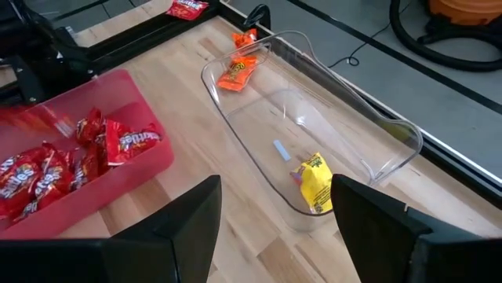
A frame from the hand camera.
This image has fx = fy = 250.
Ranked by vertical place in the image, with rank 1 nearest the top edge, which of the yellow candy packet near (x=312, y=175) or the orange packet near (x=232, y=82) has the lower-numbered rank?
The orange packet
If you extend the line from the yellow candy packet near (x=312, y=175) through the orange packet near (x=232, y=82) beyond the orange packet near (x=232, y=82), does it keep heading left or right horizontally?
Left
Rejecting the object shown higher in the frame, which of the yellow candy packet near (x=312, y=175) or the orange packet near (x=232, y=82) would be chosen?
The yellow candy packet
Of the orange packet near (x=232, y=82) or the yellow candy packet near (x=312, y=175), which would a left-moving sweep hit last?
The orange packet
